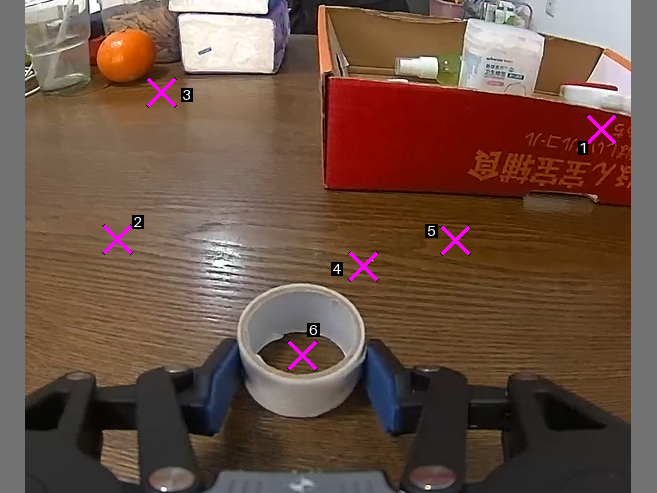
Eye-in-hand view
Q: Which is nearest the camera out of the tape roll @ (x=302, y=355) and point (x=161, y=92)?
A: the tape roll @ (x=302, y=355)
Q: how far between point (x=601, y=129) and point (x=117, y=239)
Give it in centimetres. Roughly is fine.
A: 29cm
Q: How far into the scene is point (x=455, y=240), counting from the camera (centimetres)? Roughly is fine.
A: 24cm
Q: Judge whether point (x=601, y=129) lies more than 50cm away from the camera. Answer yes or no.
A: no
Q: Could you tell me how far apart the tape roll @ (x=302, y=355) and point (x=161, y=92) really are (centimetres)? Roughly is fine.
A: 32cm
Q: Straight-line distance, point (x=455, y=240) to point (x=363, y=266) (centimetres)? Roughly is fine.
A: 6cm
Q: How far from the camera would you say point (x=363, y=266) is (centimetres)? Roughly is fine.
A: 22cm
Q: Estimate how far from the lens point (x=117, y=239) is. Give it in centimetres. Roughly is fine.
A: 22cm
